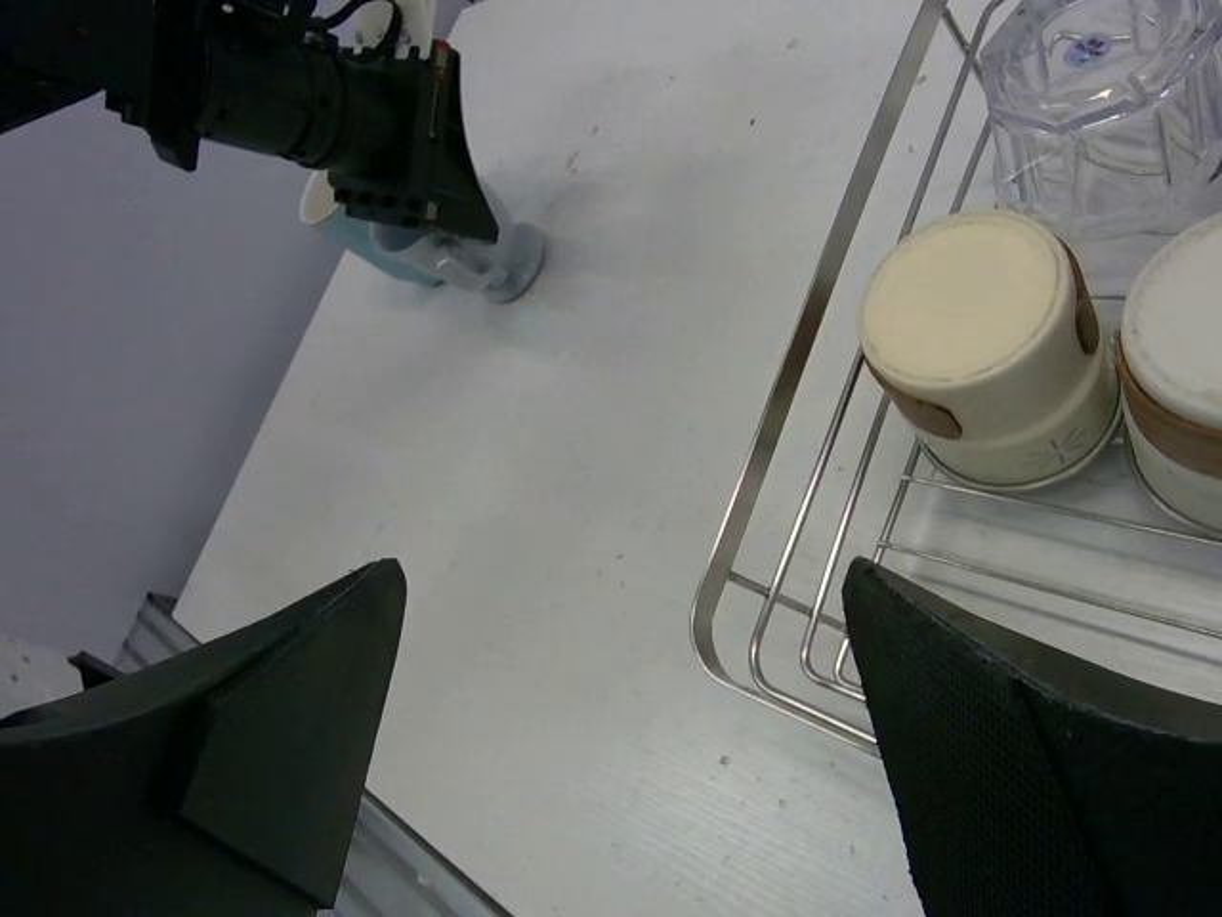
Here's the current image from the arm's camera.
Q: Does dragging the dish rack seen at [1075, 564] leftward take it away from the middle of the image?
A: no
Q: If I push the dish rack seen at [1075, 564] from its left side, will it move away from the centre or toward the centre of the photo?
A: away from the centre
